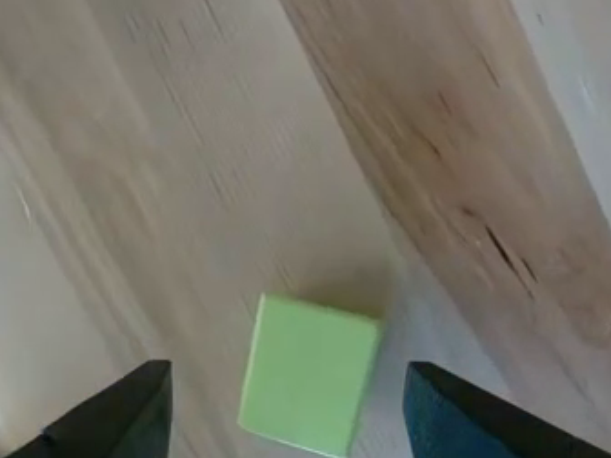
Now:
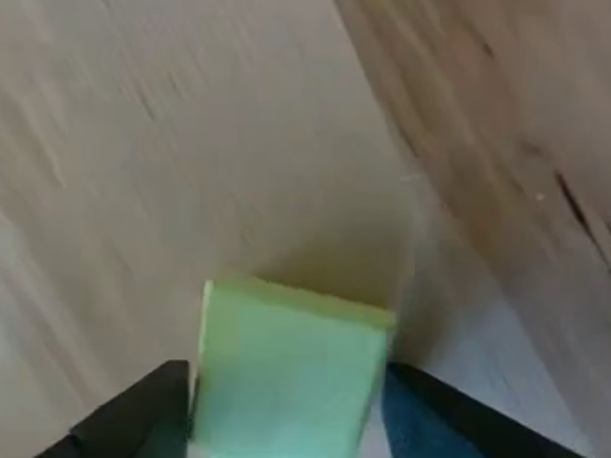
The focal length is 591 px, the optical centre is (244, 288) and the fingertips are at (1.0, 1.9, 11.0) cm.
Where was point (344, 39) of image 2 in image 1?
[344, 143]
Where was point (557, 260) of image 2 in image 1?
[492, 286]
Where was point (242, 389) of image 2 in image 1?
[277, 378]
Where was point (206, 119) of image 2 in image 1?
[255, 194]
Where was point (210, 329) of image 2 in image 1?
[260, 334]
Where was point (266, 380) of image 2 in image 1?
[294, 371]
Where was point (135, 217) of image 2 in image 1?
[205, 260]
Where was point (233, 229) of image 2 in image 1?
[272, 268]
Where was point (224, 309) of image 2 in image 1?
[269, 319]
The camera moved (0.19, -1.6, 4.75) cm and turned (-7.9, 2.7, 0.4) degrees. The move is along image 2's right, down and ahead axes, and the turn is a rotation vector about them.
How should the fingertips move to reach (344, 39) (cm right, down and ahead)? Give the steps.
In image 1: (344, 143)
Lens distortion: small
Without the rotation = (344, 143) rotated by (7.9, -2.7, -0.4) degrees = (318, 54)
Disparity in x = 318 - 344 = -26 px
Pixels from centre = 318 - 244 = 74 px
Depth = (focal length * move right - pixels from centre * move ahead) / disparity = (591 * 0.19 - 74 * 4.75) / (-26) = (112.29 - 351.5) / (-26) = -239.21 / (-26) = 9.2 cm
Right of the camera = (x - centre x) * depth / focal length = (344 - 244) * 9.2 / 591 = 1.6 cm
Down from the camera = (y - centre y) * depth / focal length = (39 - 288) * 9.2 / 591 = -3.9 cm
Offset = (right, down, depth) - fingertips = (1.6, -3.9, 9.2) - (1.0, 1.9, 11.0) = (0.6, -5.8, -1.8) cm
Between the fingers? no
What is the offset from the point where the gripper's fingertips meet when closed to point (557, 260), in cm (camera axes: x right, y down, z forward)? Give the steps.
In image 1: (492, 286)
Lens distortion: small
Without the rotation = (492, 286) rotated by (7.9, -2.7, -0.4) degrees = (462, 203)
Disparity in x = 462 - 557 = -95 px
Pixels from centre = 462 - 244 = 218 px
Depth = (focal length * move right - pixels from centre * move ahead) / disparity = (591 * 0.19 - 218 * 4.75) / (-95) = (112.29 - 1035.5) / (-95) = -923.21 / (-95) = 9.7 cm
Right of the camera = (x - centre x) * depth / focal length = (557 - 244) * 9.7 / 591 = 5.1 cm
Down from the camera = (y - centre y) * depth / focal length = (260 - 288) * 9.7 / 591 = -0.5 cm
Offset = (right, down, depth) - fingertips = (5.1, -0.5, 9.7) - (1.0, 1.9, 11.0) = (4.1, -2.4, -1.3) cm
Between the fingers? no
